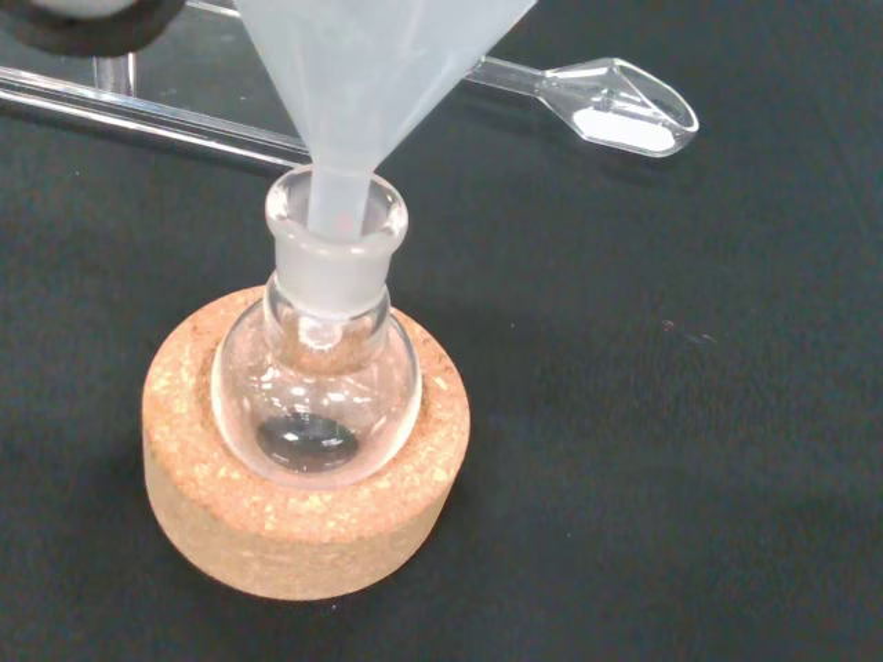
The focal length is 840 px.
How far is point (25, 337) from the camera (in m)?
0.233
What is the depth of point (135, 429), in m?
0.222
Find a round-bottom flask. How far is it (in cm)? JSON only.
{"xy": [313, 371], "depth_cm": 18.3}
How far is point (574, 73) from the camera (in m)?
0.362
